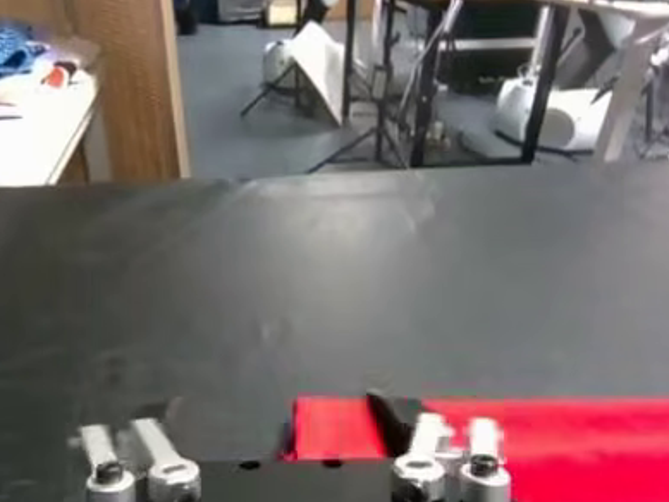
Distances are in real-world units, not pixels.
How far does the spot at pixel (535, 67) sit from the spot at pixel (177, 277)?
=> 369.6 cm
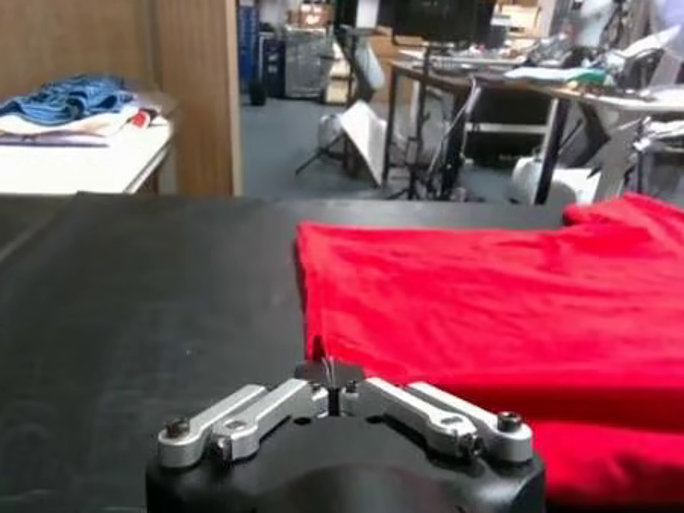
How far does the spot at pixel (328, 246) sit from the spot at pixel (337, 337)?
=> 14.0 cm
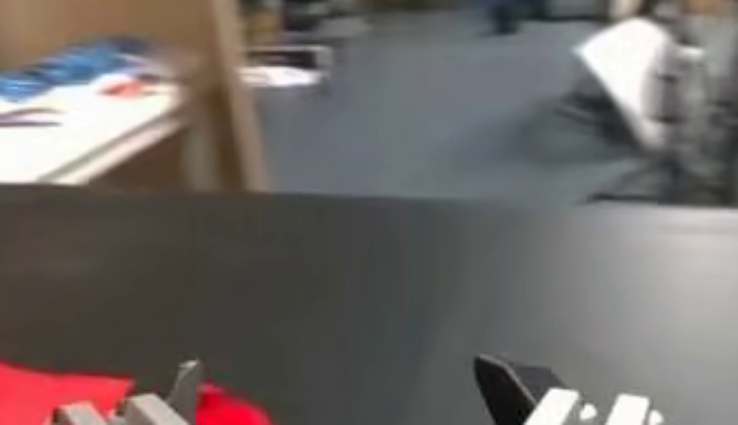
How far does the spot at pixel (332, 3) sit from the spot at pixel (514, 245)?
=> 597.1 cm
